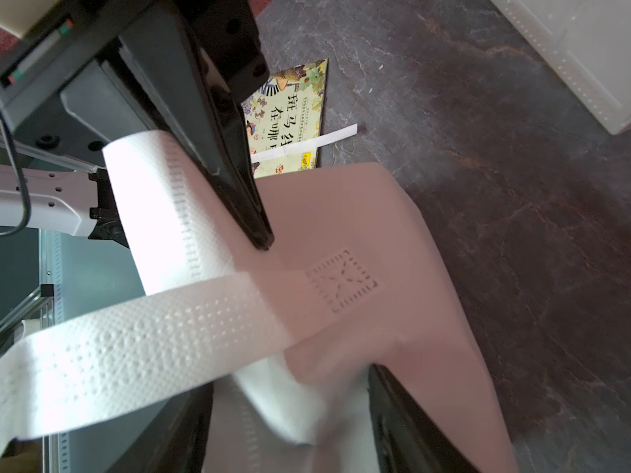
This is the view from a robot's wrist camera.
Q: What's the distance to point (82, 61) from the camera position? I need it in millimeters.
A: Roughly 78mm
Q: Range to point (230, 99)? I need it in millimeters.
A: Roughly 118mm
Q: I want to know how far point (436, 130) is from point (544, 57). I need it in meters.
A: Roughly 0.103m
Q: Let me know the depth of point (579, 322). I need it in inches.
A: Roughly 9.6in
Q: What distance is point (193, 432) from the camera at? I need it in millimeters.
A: Roughly 72mm
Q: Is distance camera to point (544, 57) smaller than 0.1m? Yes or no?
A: No
